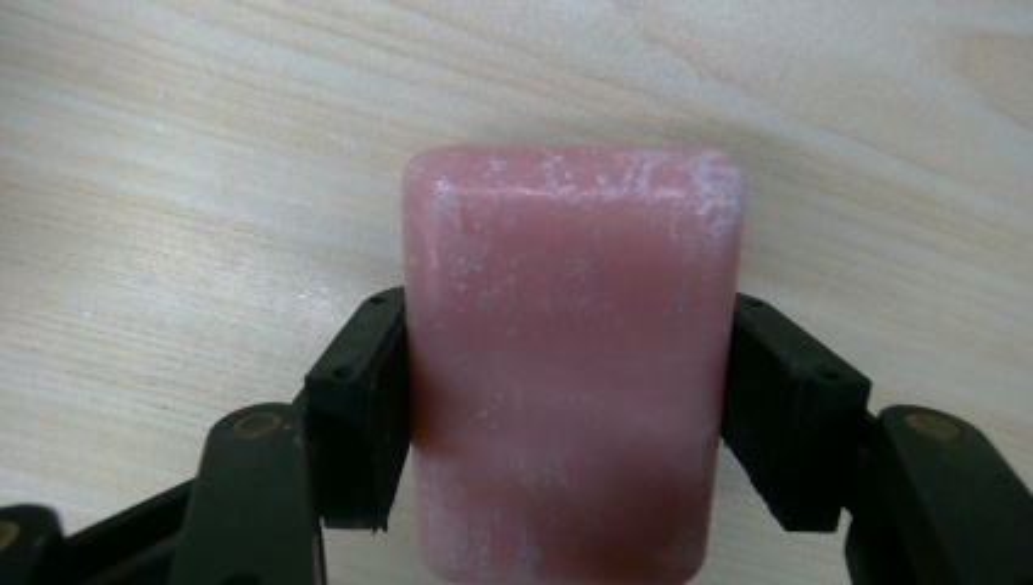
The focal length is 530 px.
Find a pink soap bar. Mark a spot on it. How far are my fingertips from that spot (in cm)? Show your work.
Where the fingertips would meet: at (557, 323), depth ~ 11.2 cm
Pink soap bar: at (571, 240), depth ~ 7.2 cm
Forward = object depth - fingertip depth = 7.2 - 11.2 = -4.0 cm
Right of the fingertips ~ -0.1 cm
Down from the fingertips ~ -1.4 cm
Distance = sqrt(forward**2 + right**2 + down**2) = sqrt((-4.0)**2 + (-0.1)**2 + (-1.4)**2) = 4.2 cm
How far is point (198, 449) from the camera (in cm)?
12.5
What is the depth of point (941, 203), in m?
0.103
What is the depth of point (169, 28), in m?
0.104
